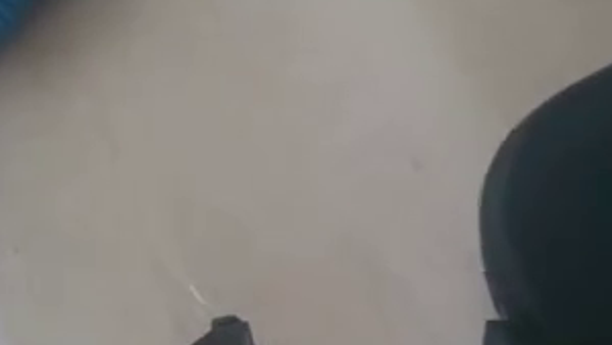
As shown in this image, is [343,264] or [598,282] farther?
[343,264]

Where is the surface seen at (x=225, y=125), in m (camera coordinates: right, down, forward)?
(-0.022, -0.012, 0.184)

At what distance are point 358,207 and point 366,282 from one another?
0.062ft

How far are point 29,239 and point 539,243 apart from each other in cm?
14.1

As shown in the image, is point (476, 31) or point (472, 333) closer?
point (472, 333)

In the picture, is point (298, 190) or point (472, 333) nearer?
point (472, 333)

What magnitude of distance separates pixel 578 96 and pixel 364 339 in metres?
0.068

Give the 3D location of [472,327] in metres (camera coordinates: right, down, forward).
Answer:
(0.035, 0.033, 0.139)

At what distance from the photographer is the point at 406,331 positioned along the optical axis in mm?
144

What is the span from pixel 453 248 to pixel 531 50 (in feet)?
0.170

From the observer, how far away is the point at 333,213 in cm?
16.2

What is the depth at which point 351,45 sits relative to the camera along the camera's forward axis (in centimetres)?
18.0

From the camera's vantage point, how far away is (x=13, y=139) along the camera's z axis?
21.2 centimetres

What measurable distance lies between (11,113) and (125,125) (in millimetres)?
46

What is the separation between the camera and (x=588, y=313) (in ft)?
0.397

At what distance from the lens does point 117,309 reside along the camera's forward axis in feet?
0.567

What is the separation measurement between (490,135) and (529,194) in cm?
2.6

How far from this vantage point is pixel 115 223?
0.184m

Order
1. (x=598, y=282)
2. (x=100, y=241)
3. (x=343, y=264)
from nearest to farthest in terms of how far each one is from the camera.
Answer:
(x=598, y=282), (x=343, y=264), (x=100, y=241)

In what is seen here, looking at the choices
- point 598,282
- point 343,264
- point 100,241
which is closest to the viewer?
point 598,282

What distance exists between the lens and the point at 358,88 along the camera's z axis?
0.571ft

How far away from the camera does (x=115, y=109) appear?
202mm

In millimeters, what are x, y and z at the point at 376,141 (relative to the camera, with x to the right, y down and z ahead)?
(17, -7, 166)
